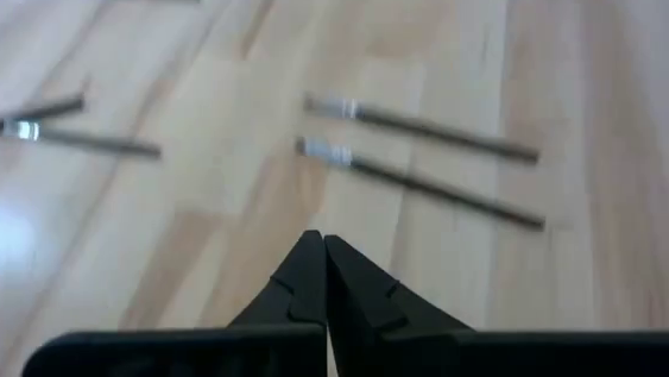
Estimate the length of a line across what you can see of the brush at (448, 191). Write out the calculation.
Actual span: about 14.5 cm
Opposite edges: (295, 142), (544, 222)
Span in pixels = sqrt((544 - 295)^2 + (222 - 142)^2) = 262 px
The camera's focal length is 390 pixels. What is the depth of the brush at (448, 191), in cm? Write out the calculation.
Depth = focal length * actual span / span in pixels = 390 * 14.5 / 262 = 21.6 cm
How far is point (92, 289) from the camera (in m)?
0.22
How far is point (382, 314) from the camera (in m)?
0.06
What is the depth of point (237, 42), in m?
0.31
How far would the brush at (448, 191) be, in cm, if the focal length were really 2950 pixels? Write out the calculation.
Depth = focal length * actual span / span in pixels = 2950 * 14.5 / 262 = 163.3 cm
